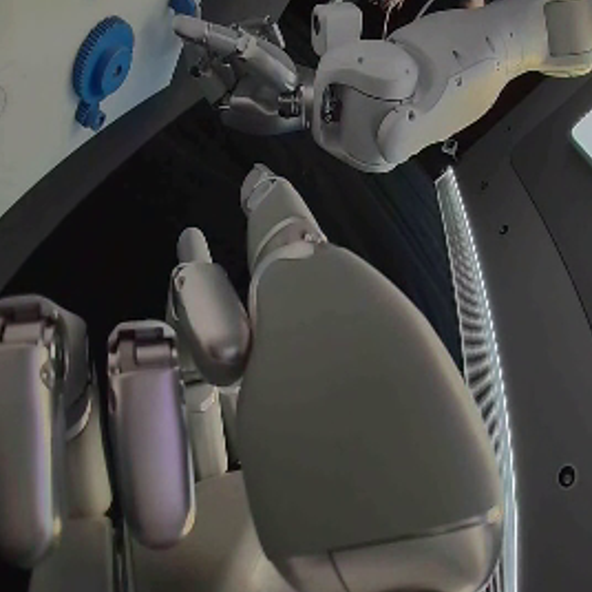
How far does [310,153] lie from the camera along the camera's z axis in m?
1.240

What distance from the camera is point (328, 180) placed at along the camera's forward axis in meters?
1.278

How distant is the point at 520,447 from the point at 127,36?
172.8 cm

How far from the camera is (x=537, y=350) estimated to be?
1311 millimetres

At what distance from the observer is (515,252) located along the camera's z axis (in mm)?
1713

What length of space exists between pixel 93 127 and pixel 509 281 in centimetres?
212.8

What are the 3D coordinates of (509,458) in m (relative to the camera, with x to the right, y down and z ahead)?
(1.018, 0.610, 1.137)

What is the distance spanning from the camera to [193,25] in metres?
0.219

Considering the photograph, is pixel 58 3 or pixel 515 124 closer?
pixel 58 3

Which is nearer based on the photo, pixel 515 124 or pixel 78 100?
pixel 78 100

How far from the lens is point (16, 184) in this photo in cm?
16.5

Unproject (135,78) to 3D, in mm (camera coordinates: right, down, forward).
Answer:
(-166, -186, 254)

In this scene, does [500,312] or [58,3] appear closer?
[58,3]

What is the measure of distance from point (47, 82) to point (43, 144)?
51 mm

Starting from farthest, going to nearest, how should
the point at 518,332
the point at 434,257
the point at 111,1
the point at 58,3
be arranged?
1. the point at 434,257
2. the point at 518,332
3. the point at 111,1
4. the point at 58,3

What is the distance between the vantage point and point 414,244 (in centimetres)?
177.1

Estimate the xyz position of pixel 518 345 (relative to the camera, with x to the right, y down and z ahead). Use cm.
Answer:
(125.5, 22.3, 141.8)

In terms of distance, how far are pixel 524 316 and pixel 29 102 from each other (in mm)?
2028

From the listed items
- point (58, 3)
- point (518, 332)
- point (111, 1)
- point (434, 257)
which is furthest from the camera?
point (434, 257)

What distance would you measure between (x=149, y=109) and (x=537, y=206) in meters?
2.371

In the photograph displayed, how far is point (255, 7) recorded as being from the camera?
435mm

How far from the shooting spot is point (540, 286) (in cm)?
146.2

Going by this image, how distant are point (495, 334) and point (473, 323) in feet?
0.580
